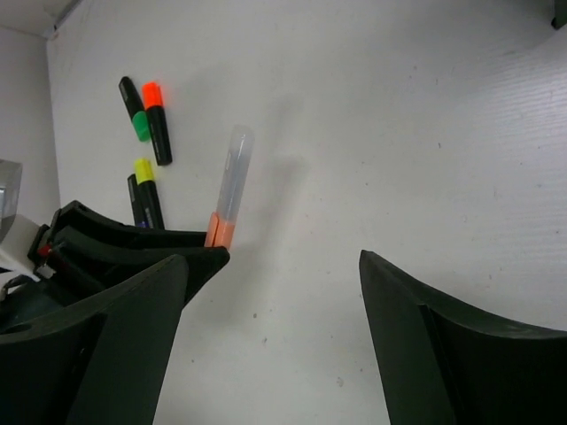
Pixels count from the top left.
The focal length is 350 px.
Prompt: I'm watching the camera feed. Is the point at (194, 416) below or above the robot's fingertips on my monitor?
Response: The point at (194, 416) appears below the robot's fingertips in the image.

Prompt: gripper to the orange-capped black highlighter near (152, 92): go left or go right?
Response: Left, no doubt.

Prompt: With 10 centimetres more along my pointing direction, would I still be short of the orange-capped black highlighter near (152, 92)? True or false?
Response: true

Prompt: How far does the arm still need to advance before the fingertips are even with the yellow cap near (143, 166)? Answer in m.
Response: 0.267 metres ahead.

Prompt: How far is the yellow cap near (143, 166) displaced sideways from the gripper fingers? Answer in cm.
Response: Probably 18.2 centimetres left.

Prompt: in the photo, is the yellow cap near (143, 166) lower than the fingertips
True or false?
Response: False.

